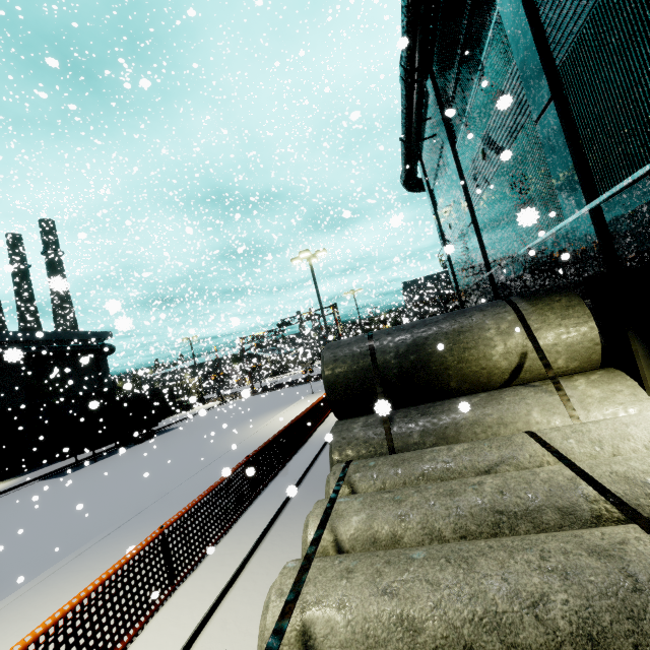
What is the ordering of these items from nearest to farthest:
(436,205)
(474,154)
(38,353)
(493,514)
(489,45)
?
(493,514), (489,45), (474,154), (436,205), (38,353)

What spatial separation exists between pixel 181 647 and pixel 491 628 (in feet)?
15.0

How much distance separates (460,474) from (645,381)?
5.19 m

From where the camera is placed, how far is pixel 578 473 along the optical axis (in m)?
3.05

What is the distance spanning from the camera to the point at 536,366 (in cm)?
655

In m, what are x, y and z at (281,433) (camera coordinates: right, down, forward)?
(-1.50, 3.75, 11.27)

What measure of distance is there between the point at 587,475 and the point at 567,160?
6.82m

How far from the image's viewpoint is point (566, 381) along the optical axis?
607 centimetres

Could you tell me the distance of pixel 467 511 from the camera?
10.2 ft

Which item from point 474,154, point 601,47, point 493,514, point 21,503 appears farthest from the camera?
point 21,503

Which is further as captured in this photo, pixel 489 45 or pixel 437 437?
pixel 489 45

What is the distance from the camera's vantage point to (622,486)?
2.86 meters

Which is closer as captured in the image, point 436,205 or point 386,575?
point 386,575

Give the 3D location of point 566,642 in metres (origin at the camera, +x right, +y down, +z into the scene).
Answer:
(1.38, 1.82, 1.86)

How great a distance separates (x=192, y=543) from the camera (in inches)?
249

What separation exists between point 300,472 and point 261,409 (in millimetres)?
19248

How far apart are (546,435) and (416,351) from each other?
10.3ft

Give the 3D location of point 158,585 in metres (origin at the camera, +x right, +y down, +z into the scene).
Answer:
(-2.76, 4.34, 5.41)

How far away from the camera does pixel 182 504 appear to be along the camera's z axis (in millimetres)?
9727

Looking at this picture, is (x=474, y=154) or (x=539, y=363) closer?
(x=539, y=363)

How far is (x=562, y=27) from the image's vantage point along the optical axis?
6.33 m

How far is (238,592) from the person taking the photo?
5.44 metres

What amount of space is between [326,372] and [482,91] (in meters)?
10.5
